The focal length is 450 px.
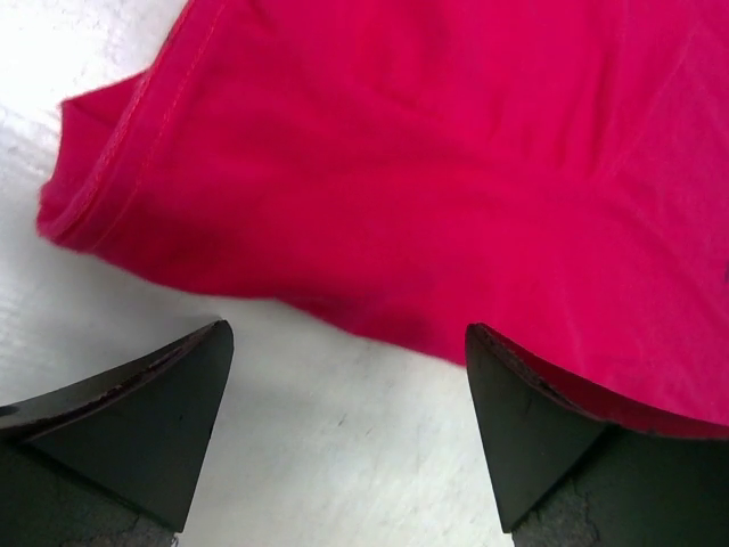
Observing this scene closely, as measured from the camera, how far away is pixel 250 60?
0.139 meters

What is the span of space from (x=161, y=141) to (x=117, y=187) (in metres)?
0.018

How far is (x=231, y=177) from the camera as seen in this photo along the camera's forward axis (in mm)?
142

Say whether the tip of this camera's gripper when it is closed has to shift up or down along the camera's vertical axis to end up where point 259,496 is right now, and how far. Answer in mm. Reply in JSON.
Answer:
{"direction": "down", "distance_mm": 65}

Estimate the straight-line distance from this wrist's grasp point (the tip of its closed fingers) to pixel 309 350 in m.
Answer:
0.026

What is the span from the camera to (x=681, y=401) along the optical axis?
12.31 inches

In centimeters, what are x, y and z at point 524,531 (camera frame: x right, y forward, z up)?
(3.5, 9.5, -5.4)

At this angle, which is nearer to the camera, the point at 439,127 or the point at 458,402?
the point at 439,127

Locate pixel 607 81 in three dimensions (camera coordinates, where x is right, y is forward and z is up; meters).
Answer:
(0.121, 0.218, 0.097)

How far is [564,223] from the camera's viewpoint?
0.219 metres

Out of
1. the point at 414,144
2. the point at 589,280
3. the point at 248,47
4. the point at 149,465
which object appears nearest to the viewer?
the point at 149,465

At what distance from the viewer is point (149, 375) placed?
0.096 m

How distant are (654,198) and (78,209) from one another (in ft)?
0.925

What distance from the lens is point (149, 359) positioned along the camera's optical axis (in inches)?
4.17

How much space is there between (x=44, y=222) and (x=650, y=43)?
28.1 centimetres

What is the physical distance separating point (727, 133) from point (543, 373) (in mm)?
290

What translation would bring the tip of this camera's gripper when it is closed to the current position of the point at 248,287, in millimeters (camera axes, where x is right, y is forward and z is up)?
(-33, 2, 14)

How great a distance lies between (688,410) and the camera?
31.9 centimetres

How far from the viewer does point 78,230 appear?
122 mm

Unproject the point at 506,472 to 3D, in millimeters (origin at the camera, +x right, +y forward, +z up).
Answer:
(35, 107, -46)

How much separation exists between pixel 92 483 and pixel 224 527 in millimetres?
105

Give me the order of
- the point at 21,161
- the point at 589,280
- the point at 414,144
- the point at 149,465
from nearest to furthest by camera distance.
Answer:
the point at 149,465, the point at 21,161, the point at 414,144, the point at 589,280

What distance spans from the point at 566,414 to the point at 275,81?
127mm

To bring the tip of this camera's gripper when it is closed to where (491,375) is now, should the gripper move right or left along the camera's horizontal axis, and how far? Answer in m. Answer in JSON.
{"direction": "right", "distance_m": 0.039}

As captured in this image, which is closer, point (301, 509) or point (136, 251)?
point (136, 251)

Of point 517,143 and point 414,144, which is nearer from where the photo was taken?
point 414,144

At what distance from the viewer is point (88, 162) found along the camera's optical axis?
12.3 centimetres
